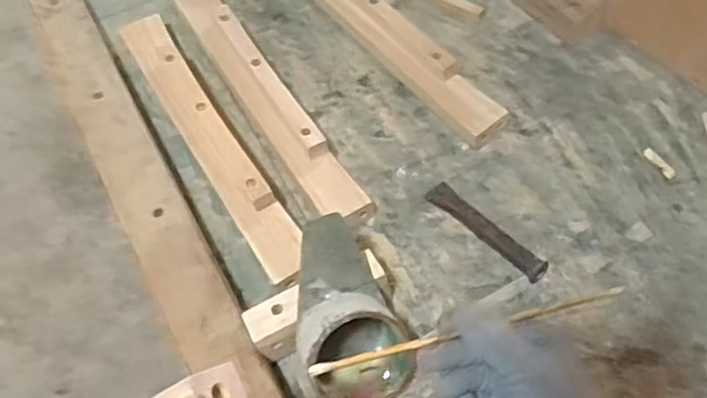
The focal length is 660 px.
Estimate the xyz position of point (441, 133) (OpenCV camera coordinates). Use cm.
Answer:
(9.7, -7.1, 71.2)

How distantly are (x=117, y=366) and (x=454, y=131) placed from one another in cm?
112.5

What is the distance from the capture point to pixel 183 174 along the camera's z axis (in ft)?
2.354

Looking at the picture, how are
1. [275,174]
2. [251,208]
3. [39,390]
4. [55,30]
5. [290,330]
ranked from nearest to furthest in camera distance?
[290,330]
[251,208]
[275,174]
[55,30]
[39,390]

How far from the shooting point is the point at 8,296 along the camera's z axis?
63.59 inches

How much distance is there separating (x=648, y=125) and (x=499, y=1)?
24.8cm

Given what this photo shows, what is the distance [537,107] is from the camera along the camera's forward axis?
0.707 metres

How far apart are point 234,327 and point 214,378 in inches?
10.87

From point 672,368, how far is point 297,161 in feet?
1.317

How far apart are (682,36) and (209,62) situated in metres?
0.535

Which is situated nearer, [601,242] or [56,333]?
[601,242]

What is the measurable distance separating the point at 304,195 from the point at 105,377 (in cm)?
103.6

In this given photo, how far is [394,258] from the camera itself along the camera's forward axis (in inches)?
25.05

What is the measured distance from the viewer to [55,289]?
1639 mm

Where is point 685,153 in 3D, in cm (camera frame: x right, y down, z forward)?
(34.7, -4.8, 64.6)

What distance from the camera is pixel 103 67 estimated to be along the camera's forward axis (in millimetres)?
771

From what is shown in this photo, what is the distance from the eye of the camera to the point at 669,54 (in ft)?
2.349

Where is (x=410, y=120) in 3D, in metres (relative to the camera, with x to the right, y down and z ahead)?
(0.065, -0.086, 0.723)

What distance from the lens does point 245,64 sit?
0.733m

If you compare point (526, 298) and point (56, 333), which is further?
point (56, 333)

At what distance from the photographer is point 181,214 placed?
0.642 m

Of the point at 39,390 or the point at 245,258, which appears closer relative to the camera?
the point at 245,258

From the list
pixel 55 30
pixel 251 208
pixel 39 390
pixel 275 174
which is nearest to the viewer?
pixel 251 208
